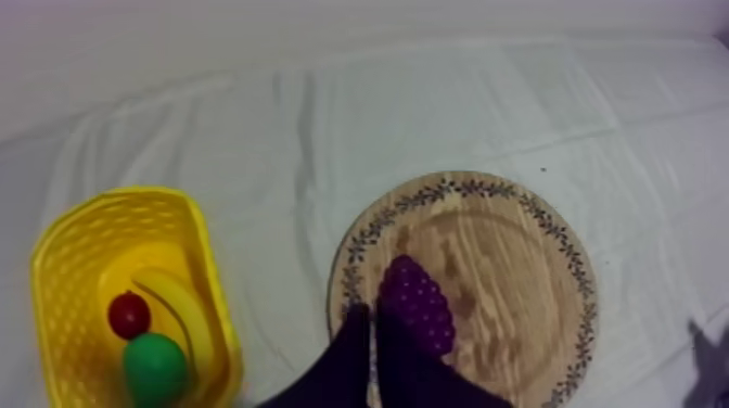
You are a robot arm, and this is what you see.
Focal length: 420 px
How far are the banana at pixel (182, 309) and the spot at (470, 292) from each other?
12.6 inches
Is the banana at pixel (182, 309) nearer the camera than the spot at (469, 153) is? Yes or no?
yes
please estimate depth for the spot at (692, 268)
18.8 inches
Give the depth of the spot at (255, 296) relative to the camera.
17.7 inches
